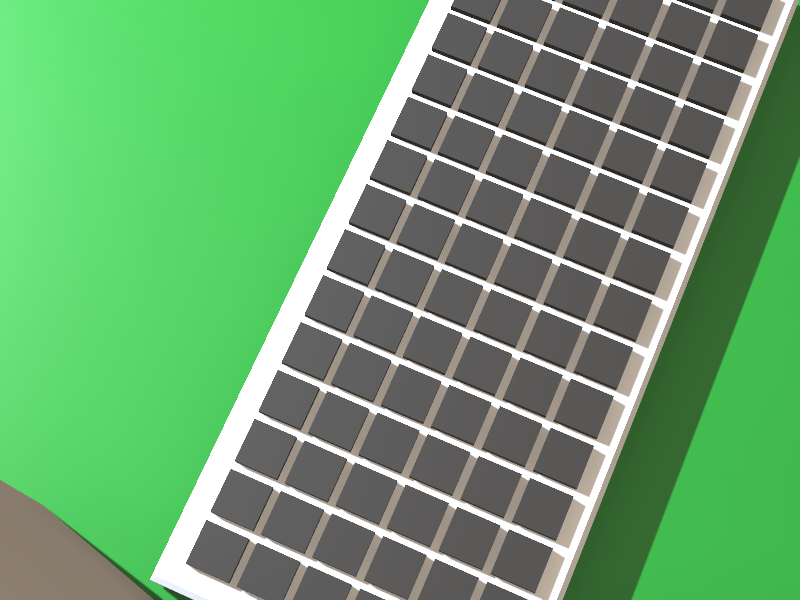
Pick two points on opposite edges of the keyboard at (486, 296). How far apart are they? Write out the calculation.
Real size ≈ 12.9 cm
Edge pixels: (319, 229), (654, 363)
Apparent size = √((654 - 319)² + (363 - 229)²) = 361 px
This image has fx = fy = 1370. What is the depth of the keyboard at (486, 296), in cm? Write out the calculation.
Distance from the camera = focal length · real size / apparent size = 1370 · 12.9 / 361 = 49.0 cm
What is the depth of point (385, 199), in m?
0.496
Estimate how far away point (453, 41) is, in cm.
51.5
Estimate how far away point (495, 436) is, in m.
0.471
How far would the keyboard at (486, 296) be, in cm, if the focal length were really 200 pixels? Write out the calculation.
Distance from the camera = focal length · real size / apparent size = 200 · 12.9 / 361 = 7.1 cm
